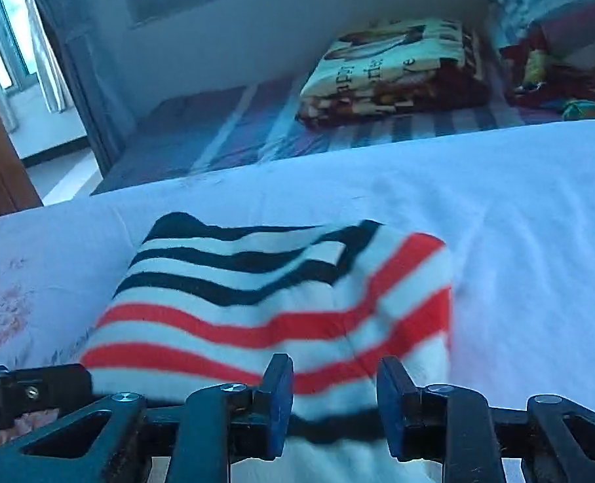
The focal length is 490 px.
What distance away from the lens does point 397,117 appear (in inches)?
47.23

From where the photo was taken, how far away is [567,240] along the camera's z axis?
0.307 meters

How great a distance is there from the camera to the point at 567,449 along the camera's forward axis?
6.4 centimetres

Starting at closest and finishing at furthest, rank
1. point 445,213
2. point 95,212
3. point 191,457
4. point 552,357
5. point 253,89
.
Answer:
point 191,457, point 552,357, point 445,213, point 95,212, point 253,89

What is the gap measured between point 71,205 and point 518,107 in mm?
1000

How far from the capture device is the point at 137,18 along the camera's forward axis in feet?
6.005

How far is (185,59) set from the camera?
1867mm

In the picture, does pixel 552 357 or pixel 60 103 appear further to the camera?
pixel 60 103

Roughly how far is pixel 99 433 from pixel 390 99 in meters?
1.202

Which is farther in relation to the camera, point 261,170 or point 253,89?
point 253,89

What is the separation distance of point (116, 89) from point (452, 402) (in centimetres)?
211.6

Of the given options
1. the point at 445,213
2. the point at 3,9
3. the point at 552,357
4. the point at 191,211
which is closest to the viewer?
the point at 552,357

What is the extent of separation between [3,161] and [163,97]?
116.6 cm

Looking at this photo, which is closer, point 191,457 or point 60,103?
point 191,457

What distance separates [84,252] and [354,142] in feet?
2.625

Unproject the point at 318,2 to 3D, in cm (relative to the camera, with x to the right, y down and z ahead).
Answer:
(6.4, -89.6, 167.4)

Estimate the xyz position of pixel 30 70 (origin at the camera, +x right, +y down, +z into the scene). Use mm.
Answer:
(-2350, -1483, 3616)

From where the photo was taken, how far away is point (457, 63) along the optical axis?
3.650ft

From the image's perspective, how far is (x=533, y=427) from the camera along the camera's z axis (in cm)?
7.8

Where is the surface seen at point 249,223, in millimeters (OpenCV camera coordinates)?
(-43, -16, 443)

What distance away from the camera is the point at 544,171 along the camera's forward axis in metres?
0.384

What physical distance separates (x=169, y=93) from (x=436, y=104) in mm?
1233

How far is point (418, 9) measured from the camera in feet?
5.309
